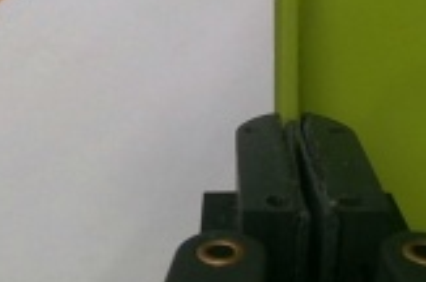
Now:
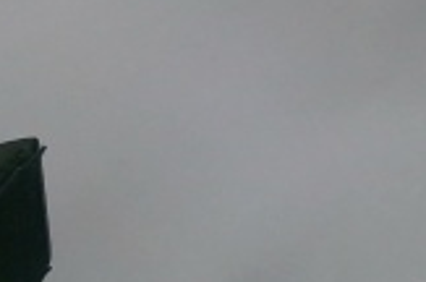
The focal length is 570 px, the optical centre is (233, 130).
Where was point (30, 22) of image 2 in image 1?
[2, 116]
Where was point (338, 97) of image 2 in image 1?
hidden
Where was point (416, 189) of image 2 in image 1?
hidden
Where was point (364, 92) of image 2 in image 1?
hidden
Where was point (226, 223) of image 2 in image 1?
out of view
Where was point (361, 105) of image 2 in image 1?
hidden
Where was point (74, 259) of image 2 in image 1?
out of view
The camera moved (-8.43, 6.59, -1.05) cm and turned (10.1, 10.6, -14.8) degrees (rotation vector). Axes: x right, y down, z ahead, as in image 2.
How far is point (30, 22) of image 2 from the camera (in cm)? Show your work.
Match in image 1: (2, 116)
Lens distortion: small
Without the rotation = (2, 116) rotated by (-10.1, -10.6, 14.8) degrees = (-133, 140)
Parallax in x = -133 - 30 = -163 px
Pixels from centre = -133 - 233 = -366 px
Depth = (focal length * move right - pixels from centre * move ahead) / parallax = (570 * (-8.43) - (-366) * (-1.05)) / (-163) = (-4805.1 - 384.3) / (-163) = -5189.4 / (-163) = 31.8 cm
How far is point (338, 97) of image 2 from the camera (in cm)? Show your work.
Match in image 1: hidden, so can't triangulate
Depth by eye ≈ 27.6 cm
